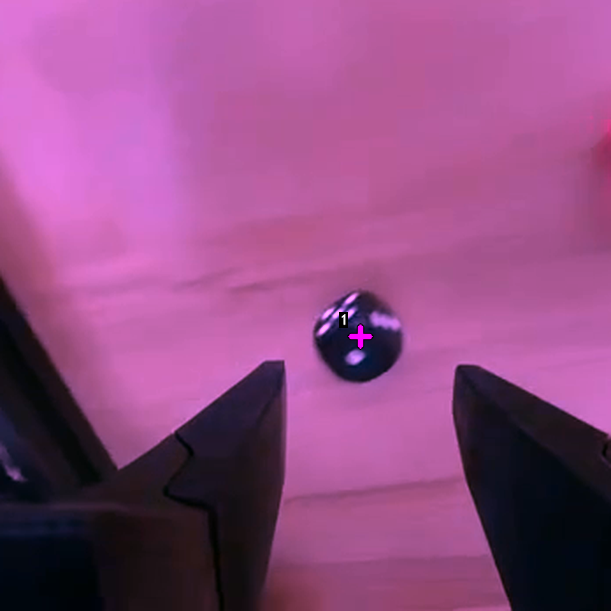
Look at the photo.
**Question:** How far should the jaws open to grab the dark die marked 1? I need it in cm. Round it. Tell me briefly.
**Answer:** The span of the dark die marked 1 from edge to edge is 2 centimetres.

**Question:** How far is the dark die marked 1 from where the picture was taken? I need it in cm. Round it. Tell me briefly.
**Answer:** The distance between the lens and the dark die marked 1 is 12 centimetres.

